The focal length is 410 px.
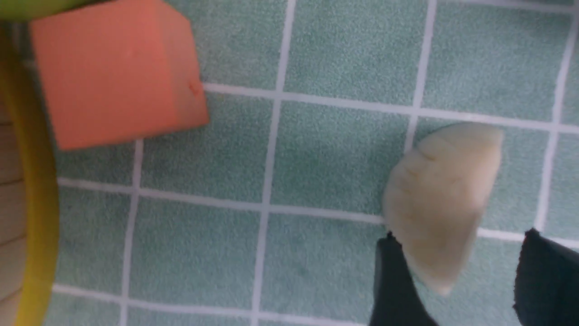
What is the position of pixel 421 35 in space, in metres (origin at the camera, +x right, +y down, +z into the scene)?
(0.044, -0.048, 0.148)

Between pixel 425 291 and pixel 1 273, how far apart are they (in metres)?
0.14

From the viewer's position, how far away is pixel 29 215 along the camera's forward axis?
14.0cm

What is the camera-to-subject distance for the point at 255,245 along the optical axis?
157 mm

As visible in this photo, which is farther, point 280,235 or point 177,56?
point 280,235

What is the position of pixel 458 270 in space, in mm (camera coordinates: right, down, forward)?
(57, 36, 146)

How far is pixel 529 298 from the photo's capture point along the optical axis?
0.10m

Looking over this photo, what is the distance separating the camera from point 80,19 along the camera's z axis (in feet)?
0.38

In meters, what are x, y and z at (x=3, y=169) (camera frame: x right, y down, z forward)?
(-0.093, 0.000, 0.130)

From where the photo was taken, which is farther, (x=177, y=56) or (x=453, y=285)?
(x=453, y=285)

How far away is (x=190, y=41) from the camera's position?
14.7 centimetres

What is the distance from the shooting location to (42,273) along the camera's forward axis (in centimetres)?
15.1

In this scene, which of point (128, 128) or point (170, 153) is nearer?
point (128, 128)

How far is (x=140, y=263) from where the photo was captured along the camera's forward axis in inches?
6.27

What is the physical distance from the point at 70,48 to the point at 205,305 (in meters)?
0.10

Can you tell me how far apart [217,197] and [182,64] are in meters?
0.05

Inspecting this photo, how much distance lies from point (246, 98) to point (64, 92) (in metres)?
0.06

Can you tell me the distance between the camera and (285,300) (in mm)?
158

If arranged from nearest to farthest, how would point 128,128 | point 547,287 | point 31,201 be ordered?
point 547,287, point 128,128, point 31,201

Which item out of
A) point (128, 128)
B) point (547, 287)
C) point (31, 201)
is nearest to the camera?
point (547, 287)

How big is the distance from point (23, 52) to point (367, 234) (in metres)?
0.14

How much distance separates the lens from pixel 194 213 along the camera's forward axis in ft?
0.52
